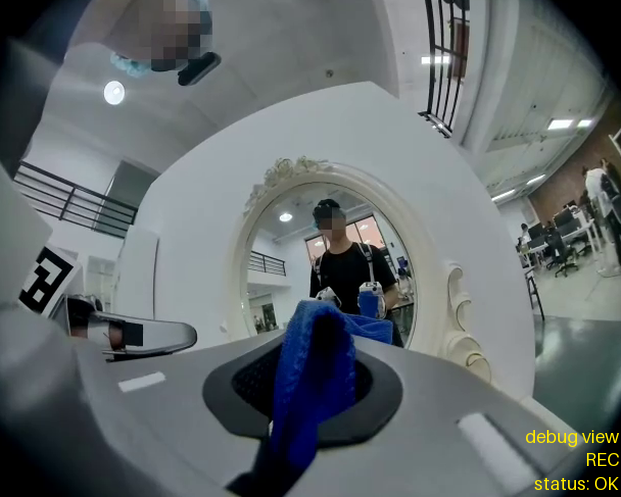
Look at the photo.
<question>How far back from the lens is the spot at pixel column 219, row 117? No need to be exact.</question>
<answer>2905 mm</answer>
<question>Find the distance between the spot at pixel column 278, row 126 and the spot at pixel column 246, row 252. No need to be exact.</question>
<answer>599 mm</answer>
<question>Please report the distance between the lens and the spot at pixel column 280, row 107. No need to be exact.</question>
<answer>668 mm</answer>
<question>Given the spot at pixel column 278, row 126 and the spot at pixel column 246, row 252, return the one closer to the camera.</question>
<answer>The spot at pixel column 246, row 252</answer>
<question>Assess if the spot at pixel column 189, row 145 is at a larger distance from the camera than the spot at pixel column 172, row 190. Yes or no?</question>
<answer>Yes</answer>
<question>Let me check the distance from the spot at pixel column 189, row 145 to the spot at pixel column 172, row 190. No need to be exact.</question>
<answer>3777 mm</answer>
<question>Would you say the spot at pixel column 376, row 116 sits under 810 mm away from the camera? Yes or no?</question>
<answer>Yes</answer>
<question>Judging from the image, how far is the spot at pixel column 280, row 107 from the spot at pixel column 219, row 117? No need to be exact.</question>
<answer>4052 mm</answer>
